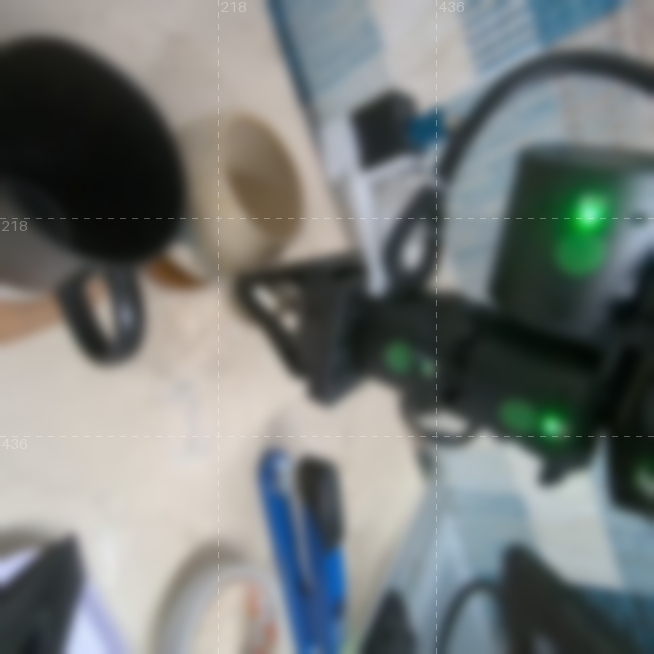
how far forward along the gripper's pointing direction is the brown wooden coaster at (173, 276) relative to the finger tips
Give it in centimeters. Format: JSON {"estimate_cm": 23.8}
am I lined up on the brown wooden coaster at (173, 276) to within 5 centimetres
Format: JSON {"estimate": false}
